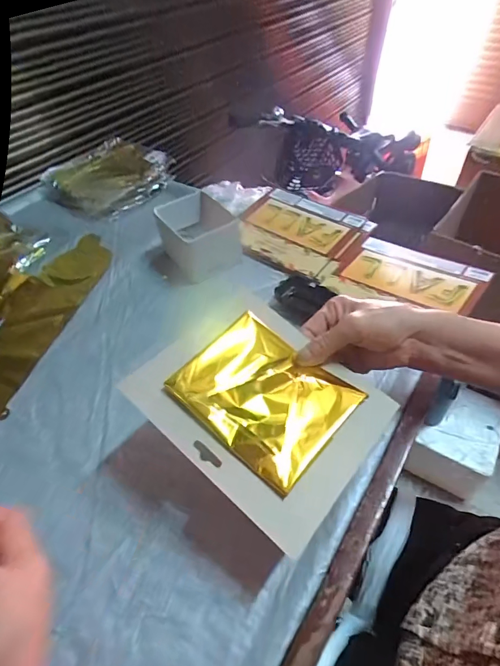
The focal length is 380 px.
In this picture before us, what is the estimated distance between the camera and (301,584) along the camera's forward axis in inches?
12.35

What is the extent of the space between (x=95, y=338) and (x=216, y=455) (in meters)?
0.307

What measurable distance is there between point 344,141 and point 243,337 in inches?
44.90

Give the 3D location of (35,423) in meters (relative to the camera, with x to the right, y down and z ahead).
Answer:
(-0.254, 0.107, 0.446)

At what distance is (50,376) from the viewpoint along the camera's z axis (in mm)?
481

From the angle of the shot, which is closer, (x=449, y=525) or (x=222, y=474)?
(x=222, y=474)

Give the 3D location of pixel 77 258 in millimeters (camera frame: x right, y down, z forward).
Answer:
(-303, -131, 662)

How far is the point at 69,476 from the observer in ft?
1.308

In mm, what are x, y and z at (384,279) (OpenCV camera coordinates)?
(195, -77, 545)

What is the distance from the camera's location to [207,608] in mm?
314

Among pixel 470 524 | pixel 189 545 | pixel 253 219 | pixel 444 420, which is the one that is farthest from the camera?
pixel 444 420

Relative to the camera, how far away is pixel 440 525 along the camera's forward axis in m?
0.518

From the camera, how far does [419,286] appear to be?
1.714 ft

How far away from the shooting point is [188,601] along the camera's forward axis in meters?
0.318

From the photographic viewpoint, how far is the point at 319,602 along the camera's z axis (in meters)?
0.301

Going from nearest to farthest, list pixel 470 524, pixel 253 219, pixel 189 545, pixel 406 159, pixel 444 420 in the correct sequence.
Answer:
pixel 189 545, pixel 470 524, pixel 253 219, pixel 444 420, pixel 406 159

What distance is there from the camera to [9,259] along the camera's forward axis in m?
0.642

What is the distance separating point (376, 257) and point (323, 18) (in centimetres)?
155.7

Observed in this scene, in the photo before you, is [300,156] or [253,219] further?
[300,156]

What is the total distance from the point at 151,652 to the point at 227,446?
0.568 feet

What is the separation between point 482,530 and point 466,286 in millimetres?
328

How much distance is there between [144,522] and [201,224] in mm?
458

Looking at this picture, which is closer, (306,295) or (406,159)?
(306,295)
